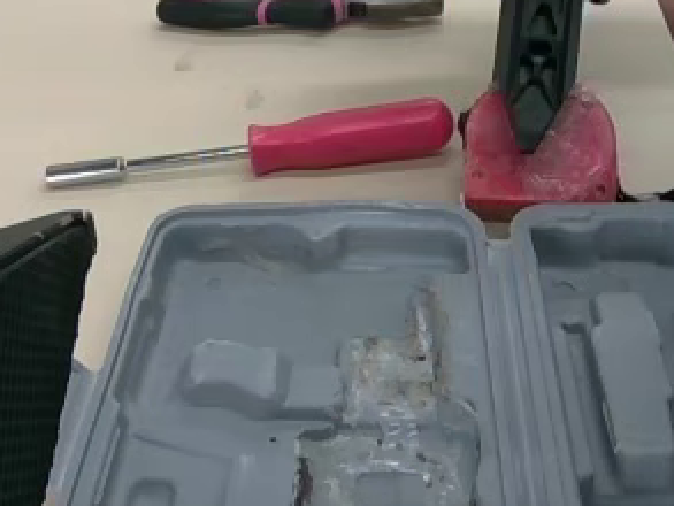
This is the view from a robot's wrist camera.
(1) camera-to-point x=316, y=256 minus camera-to-point x=617, y=341 in mm? Leave out the unit.
Solution: 49
(2) What's the camera depth reading for point x=608, y=272 in mm? Leave out the unit.
Solution: 309
(3) What's the distance from my viewpoint to point x=355, y=359 in mm? Leave out the unit.
Solution: 288
(4) Who's closer to the camera, point x=488, y=470 or point x=415, y=226?
Solution: point x=488, y=470
(5) Distance between point x=608, y=272 and point x=617, y=341 please
Use mm. Leave out the unit.
Solution: 42
